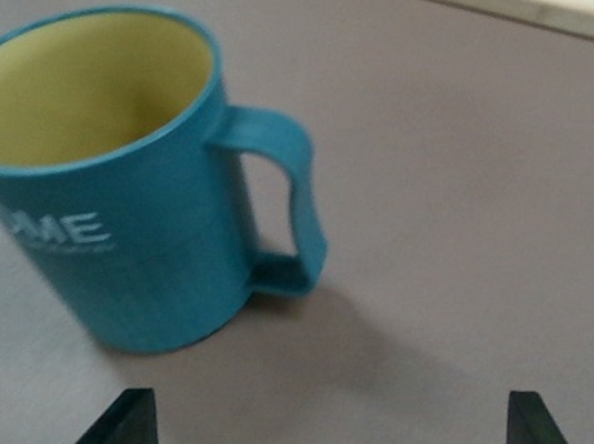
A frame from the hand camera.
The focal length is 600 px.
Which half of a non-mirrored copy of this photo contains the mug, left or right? left
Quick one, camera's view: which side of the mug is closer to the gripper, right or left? right
